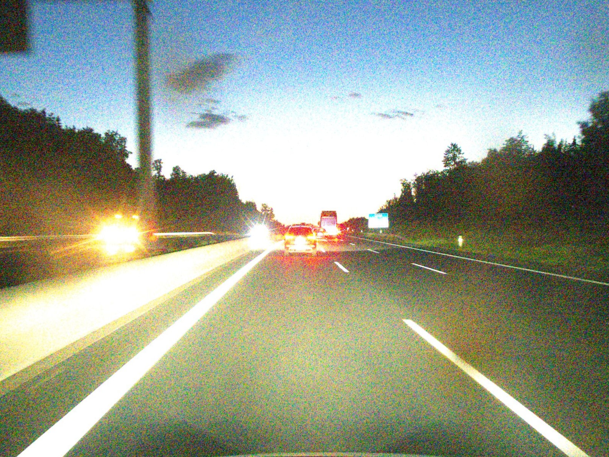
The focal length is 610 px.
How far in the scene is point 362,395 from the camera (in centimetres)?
584

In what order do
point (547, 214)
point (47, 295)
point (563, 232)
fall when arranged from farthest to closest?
1. point (547, 214)
2. point (563, 232)
3. point (47, 295)

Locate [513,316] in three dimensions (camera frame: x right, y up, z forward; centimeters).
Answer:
(379, -152, 1115)

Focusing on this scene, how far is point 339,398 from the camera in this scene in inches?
226

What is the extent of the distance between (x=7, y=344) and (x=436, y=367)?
15.2ft

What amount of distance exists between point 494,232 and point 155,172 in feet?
126

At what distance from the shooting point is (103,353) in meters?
7.42

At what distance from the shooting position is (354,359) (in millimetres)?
7316

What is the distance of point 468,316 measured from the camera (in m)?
11.2

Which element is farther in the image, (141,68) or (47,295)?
(141,68)

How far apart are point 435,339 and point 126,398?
4.74 m

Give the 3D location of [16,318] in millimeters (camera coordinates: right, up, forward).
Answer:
(-3137, -933, 6711)

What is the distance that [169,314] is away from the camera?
35.5ft

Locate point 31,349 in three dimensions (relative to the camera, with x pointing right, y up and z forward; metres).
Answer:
(-2.98, -1.26, 6.74)

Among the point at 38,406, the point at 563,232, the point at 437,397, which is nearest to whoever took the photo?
the point at 38,406

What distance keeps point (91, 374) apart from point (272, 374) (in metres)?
1.88

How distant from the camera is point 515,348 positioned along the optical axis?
8188mm

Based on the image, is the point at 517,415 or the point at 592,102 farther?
the point at 592,102

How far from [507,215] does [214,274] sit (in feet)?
122

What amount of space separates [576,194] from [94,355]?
38.2 m

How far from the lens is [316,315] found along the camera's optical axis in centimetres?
1099

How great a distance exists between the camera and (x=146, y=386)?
6026 millimetres
